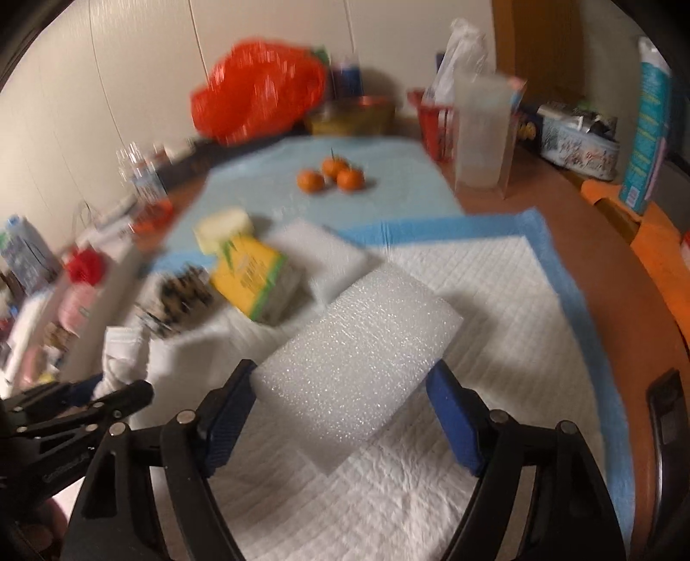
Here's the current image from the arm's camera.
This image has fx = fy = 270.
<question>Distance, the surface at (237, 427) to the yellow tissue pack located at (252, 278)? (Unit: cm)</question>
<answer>About 11.9 centimeters, straight-line.</answer>
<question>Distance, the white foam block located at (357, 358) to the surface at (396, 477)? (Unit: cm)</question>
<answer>About 7.5 centimeters, straight-line.</answer>
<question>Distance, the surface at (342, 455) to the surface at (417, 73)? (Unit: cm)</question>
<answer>About 76.2 centimeters, straight-line.</answer>
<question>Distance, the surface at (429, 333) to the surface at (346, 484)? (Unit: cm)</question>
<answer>About 9.3 centimeters, straight-line.</answer>
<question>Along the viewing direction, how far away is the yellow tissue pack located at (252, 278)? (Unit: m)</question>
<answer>0.183 meters, roughly.</answer>
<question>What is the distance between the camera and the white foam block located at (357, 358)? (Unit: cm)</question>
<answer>The white foam block located at (357, 358) sits about 10.9 centimeters away.</answer>
